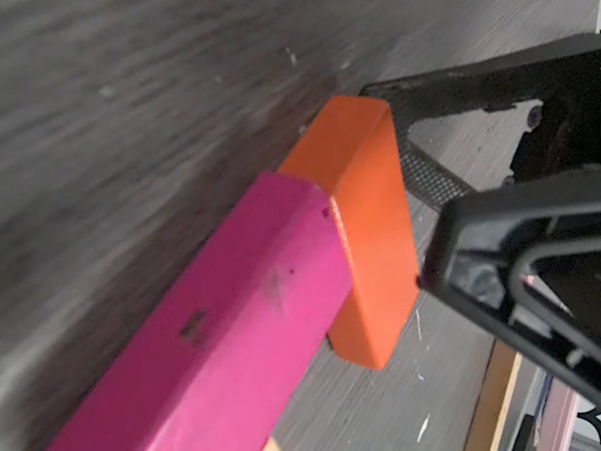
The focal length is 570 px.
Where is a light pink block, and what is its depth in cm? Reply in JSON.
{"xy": [159, 446], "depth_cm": 7.7}
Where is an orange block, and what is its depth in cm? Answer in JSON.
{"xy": [345, 155], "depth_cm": 11.1}
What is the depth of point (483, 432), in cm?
33.3
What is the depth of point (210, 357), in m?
0.083
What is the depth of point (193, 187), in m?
0.094
